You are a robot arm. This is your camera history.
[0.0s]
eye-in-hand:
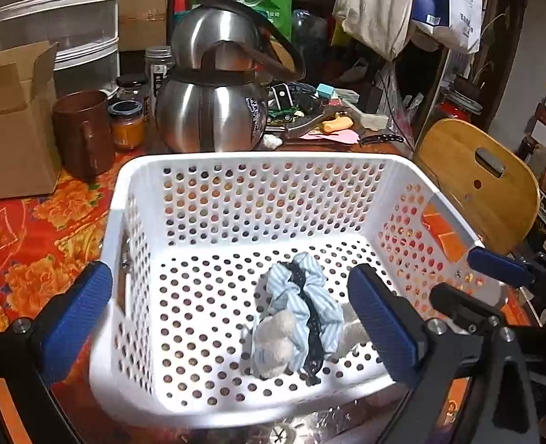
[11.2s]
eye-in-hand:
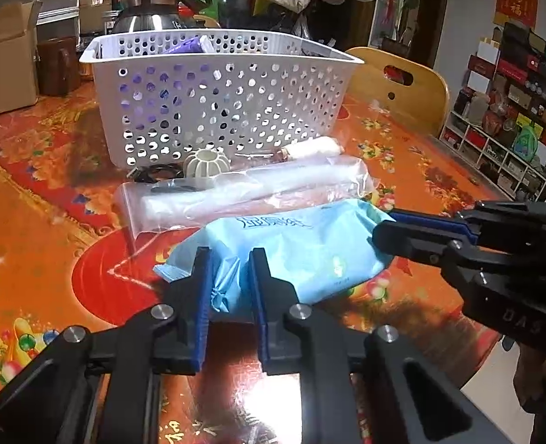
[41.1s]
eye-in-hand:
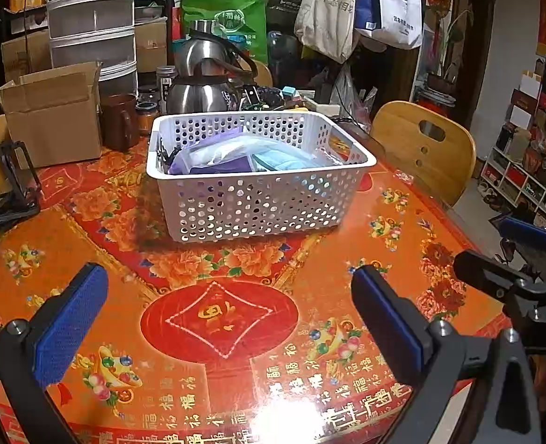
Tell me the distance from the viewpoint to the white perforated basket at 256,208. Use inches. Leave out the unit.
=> 14.2
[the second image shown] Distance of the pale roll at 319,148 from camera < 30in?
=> yes
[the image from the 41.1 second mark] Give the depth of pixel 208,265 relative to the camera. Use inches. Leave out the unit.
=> 14.6
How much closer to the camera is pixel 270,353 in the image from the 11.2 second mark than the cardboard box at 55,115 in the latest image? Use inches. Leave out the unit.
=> 13.8
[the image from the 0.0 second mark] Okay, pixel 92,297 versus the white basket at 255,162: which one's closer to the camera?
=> pixel 92,297
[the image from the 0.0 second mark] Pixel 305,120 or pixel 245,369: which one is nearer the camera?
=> pixel 245,369
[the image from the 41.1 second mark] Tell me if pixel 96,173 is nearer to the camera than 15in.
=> no
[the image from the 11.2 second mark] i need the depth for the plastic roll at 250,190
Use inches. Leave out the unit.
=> 10.0
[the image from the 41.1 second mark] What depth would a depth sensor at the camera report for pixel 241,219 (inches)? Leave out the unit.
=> 14.5
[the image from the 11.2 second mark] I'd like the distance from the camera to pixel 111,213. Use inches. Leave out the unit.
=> 8.8
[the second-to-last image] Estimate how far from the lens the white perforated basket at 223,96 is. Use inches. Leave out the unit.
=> 9.3
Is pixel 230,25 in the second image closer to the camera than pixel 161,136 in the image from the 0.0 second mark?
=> no
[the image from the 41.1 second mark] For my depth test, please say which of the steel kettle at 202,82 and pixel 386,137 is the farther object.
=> pixel 386,137
